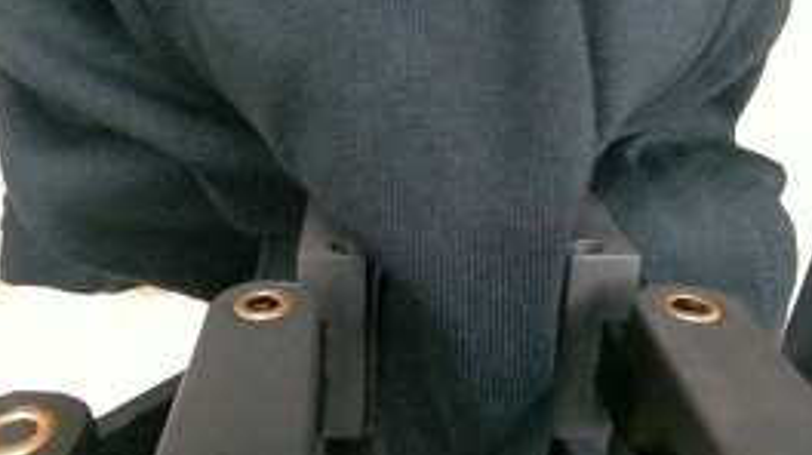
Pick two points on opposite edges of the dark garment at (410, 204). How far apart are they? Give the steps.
Actual span ≈ 12.8 cm
Edges: (13, 204), (776, 204)
Span in pixels = 776 − 13 = 763 px
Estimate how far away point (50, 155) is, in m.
0.101
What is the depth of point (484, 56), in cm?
7.7
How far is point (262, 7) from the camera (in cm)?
8.0
